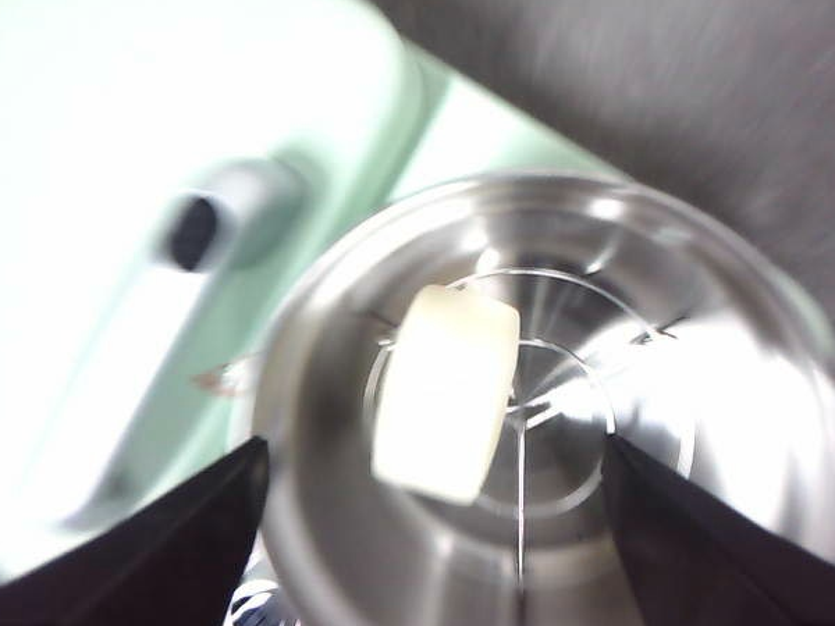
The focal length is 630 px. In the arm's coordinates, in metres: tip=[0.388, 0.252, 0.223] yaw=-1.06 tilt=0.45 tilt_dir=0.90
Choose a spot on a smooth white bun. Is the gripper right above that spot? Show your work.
Smooth white bun: at (444, 392)
Where the gripper would land: (470, 417)
Gap right in the picture: about -0.007 m
Gap up in the picture: about 0.008 m
Picture right, in the arm's axes = (cos(yaw), sin(yaw)) = (cos(-1.06), sin(-1.06)) = (0.489, -0.872)
Picture up, in the arm's axes = (-sin(yaw), cos(yaw)) = (0.872, 0.489)
Move = gap right * picture right + gap up * picture up = -0.007 * (0.489, -0.872) + 0.008 * (0.872, 0.489) = (0.004, 0.010) m
Target = tip + move = (0.388, 0.252) + (0.004, 0.010) = (0.392, 0.262) m
Length of the move = sqrt(0.004^2 + 0.010^2) = 0.011 m
Lined up (within 0.02 m)? 0.011 < 0.02, so yes
